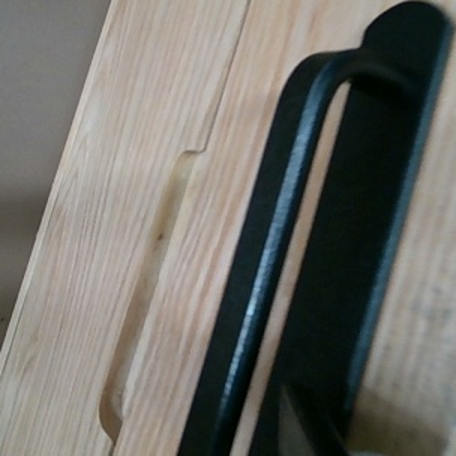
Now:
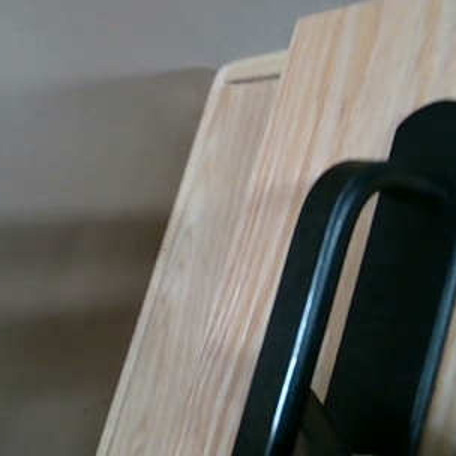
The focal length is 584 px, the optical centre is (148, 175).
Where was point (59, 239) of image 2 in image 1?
out of view
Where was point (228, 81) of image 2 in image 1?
out of view
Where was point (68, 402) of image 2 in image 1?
out of view
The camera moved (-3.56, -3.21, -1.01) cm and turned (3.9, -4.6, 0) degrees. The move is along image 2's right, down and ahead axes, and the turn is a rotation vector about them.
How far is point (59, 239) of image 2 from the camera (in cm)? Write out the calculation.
Match in image 1: out of view, so can't triangulate
Depth by eye ≈ 36.5 cm
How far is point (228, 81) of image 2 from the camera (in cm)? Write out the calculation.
Match in image 1: out of view, so can't triangulate
Depth by eye ≈ 37.3 cm
